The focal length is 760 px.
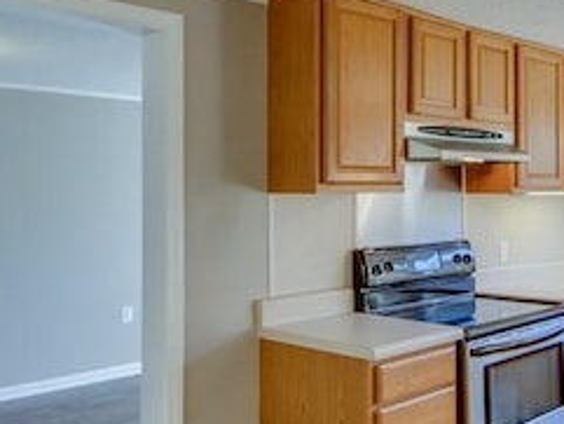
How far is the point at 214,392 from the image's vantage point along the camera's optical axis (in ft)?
9.94

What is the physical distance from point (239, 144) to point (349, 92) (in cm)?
48

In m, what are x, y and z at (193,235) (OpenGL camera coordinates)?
(-0.30, -0.08, -2.95)

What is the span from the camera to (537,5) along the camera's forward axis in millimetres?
2977

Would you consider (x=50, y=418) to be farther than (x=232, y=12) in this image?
Yes

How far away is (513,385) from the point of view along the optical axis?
313cm

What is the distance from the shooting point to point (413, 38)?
125 inches

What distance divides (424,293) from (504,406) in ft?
2.37

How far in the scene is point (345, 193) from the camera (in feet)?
10.2

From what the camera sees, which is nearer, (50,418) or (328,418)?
(328,418)

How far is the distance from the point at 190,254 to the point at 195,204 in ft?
0.59

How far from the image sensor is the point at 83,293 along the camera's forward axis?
657 centimetres

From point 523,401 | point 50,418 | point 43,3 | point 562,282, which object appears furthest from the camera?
point 50,418

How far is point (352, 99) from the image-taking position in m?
2.96

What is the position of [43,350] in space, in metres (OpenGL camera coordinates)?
(-1.71, -1.02, -6.37)

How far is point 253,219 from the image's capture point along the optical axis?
10.2ft

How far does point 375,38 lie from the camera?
3.04m

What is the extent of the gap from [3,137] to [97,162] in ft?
2.34

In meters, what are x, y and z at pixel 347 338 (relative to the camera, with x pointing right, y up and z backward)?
(0.25, -0.46, -2.80)

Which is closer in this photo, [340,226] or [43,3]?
[43,3]

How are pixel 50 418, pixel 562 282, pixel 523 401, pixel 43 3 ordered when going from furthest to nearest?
pixel 50 418, pixel 562 282, pixel 523 401, pixel 43 3

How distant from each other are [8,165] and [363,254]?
12.0ft

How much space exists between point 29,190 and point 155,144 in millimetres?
3625
